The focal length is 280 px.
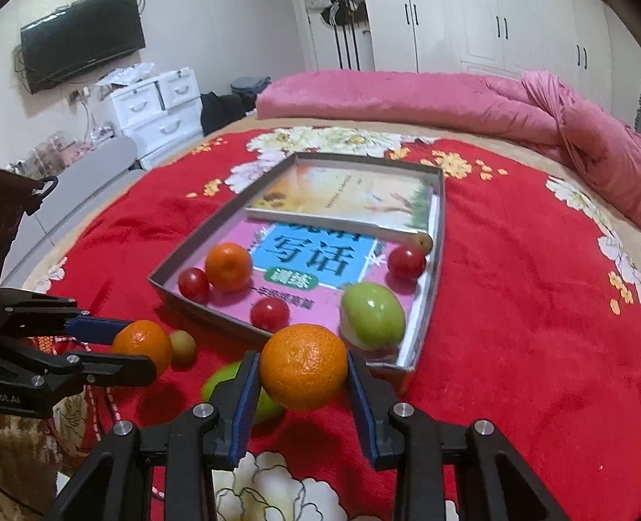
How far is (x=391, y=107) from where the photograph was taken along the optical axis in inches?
24.58

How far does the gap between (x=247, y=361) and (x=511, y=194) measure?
0.378m

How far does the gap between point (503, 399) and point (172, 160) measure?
2.553 feet

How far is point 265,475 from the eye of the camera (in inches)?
4.81

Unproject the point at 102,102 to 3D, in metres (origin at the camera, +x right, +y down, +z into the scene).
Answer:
(-1.083, -0.854, 0.893)

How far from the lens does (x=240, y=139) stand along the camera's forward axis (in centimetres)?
57.1

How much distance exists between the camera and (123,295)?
241mm

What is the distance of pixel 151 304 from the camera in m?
0.229

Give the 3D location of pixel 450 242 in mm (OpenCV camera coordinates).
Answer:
(130, -20, 255)

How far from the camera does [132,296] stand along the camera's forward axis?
0.239 metres

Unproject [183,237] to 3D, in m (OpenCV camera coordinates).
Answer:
(-0.183, -0.035, 0.338)

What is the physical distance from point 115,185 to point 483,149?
4.566ft

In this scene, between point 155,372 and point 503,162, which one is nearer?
point 155,372

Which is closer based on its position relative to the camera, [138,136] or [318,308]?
[318,308]

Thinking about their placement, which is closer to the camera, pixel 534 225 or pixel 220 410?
pixel 220 410

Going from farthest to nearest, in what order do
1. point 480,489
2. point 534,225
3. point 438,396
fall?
point 534,225 > point 438,396 > point 480,489

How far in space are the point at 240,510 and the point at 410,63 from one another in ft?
9.326

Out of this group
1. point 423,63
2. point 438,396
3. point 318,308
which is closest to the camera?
point 438,396

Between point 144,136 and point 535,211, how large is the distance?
1575 millimetres

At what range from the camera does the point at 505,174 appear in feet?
1.125

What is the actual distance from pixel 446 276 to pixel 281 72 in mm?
3138

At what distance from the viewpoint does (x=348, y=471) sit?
12.0 centimetres

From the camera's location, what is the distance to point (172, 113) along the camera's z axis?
122.9 cm
